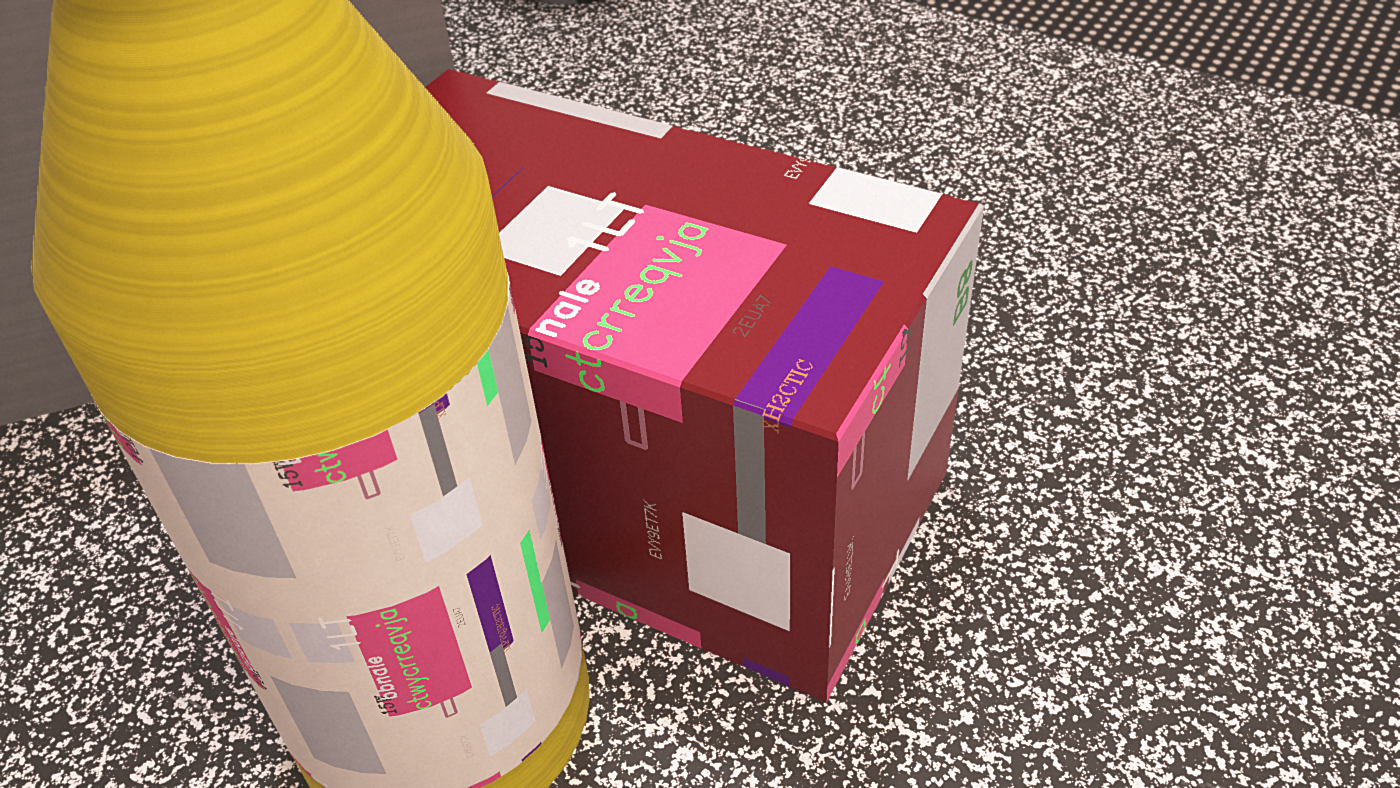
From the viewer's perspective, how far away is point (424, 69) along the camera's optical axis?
0.291 metres

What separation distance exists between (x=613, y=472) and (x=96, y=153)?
0.373ft

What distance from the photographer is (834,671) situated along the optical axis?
9.58 inches

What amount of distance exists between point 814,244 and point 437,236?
9.3 centimetres

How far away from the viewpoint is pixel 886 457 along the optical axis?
22.6cm

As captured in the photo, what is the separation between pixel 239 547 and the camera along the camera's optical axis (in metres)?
0.168

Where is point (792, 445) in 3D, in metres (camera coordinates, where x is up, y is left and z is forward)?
(-0.008, -0.015, 0.198)

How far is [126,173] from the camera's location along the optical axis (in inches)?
5.36

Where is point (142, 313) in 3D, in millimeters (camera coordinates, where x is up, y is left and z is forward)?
(9, 65, 142)

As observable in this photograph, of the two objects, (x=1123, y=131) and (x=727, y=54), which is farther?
(x=727, y=54)

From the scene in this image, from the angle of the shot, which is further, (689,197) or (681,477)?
(689,197)

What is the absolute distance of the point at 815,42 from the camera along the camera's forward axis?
438 millimetres

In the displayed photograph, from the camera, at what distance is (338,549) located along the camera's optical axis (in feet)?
0.553

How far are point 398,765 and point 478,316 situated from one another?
89mm

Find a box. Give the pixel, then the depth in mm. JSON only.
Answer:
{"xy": [726, 368], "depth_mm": 204}

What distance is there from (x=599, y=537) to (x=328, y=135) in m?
0.123

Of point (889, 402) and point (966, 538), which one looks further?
point (966, 538)

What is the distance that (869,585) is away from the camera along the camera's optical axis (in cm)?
24.8
